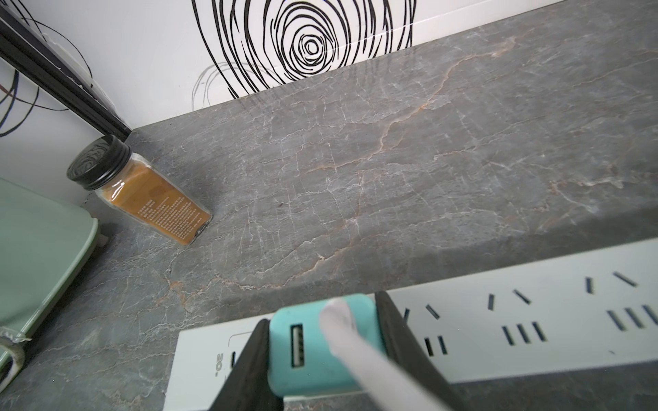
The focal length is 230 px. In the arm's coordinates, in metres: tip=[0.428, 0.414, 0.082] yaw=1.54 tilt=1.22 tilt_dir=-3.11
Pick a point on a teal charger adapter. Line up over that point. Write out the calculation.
Teal charger adapter: at (305, 355)
Where the gripper would land: (325, 336)
Error right in the image: about -0.003 m
Error up in the image: about -0.011 m
Image right, in the arm's axes = (cos(yaw), sin(yaw)) = (cos(1.54), sin(1.54)) = (0.031, 1.000)
Image up, in the arm's axes = (-sin(yaw), cos(yaw)) = (-1.000, 0.031)
Move = error right * image right + error up * image up = -0.003 * (0.031, 1.000) + (-0.011) * (-1.000, 0.031) = (0.011, -0.003) m
New position = tip + move = (0.428, 0.414) + (0.011, -0.003) = (0.439, 0.411) m
Distance to move = sqrt(0.011^2 + (-0.003)^2) = 0.011 m
Lined up to begin with (within 0.02 m)? 0.011 < 0.02, so yes
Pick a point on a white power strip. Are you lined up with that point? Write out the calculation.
White power strip: at (533, 321)
Where the gripper would land: (325, 336)
Error right in the image: about 0.096 m
Error up in the image: about 0.010 m
Image right, in the arm's axes = (cos(yaw), sin(yaw)) = (cos(1.54), sin(1.54)) = (0.031, 1.000)
Image up, in the arm's axes = (-sin(yaw), cos(yaw)) = (-1.000, 0.031)
Move = error right * image right + error up * image up = 0.096 * (0.031, 1.000) + 0.010 * (-1.000, 0.031) = (-0.007, 0.096) m
New position = tip + move = (0.428, 0.414) + (-0.007, 0.096) = (0.421, 0.510) m
Distance to move = sqrt((-0.007)^2 + 0.096^2) = 0.096 m
Lined up (within 0.02 m)? 0.096 >= 0.02, so no
